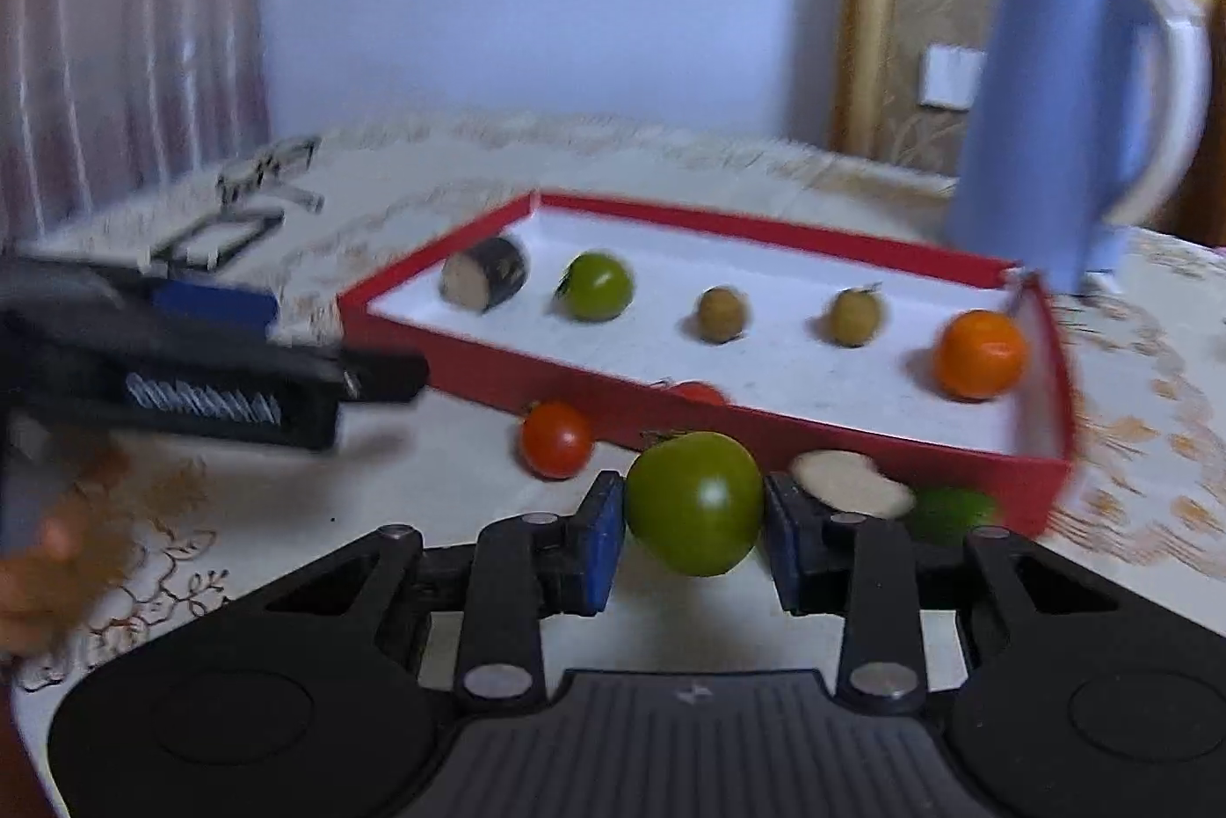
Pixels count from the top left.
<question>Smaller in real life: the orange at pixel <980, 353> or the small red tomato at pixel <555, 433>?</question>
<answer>the small red tomato</answer>
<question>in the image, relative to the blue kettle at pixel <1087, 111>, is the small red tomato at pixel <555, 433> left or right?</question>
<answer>left</answer>
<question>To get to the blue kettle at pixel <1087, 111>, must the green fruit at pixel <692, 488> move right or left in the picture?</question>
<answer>right</answer>
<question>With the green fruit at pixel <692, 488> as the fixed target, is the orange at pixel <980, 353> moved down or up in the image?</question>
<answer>down</answer>
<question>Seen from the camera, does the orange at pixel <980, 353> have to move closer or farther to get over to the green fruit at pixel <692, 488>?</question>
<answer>closer</answer>
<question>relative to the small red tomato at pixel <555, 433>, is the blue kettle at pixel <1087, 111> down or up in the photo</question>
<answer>up</answer>
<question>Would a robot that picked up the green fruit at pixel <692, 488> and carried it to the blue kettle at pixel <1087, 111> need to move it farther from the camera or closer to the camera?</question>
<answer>farther</answer>
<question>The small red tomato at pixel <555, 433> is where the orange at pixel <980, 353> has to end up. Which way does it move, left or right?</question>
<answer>left</answer>
